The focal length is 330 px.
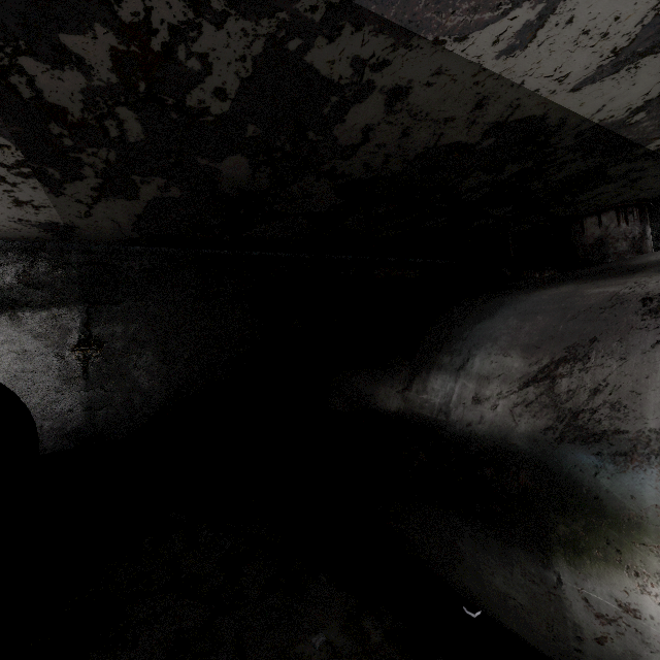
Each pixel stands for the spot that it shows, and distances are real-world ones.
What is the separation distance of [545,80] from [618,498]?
237 inches

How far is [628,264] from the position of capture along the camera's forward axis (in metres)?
2.50

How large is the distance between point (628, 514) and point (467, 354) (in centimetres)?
144

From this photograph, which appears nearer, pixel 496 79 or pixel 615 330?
pixel 615 330

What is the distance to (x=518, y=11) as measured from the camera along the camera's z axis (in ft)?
12.7

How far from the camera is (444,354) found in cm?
311

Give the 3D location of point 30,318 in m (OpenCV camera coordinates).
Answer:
(-8.11, -0.32, 8.94)

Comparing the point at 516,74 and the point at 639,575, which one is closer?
the point at 639,575

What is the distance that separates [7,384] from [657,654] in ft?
40.0

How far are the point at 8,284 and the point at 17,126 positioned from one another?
5867 millimetres

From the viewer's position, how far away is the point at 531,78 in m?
4.97

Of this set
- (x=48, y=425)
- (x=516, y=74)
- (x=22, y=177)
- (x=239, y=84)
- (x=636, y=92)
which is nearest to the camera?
(x=239, y=84)

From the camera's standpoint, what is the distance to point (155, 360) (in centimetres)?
1029

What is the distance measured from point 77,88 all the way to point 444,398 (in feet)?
19.2

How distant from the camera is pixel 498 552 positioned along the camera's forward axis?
233 centimetres

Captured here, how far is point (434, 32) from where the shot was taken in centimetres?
403

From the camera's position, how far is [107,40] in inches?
146

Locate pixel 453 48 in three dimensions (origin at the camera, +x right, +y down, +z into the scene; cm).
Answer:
(160, -366, 430)

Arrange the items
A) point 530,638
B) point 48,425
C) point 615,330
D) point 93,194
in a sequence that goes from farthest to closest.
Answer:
point 48,425, point 93,194, point 530,638, point 615,330

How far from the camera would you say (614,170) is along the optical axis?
8.47 metres

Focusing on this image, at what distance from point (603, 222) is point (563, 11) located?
307 cm

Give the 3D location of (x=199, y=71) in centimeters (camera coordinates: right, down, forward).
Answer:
(-167, -331, 423)
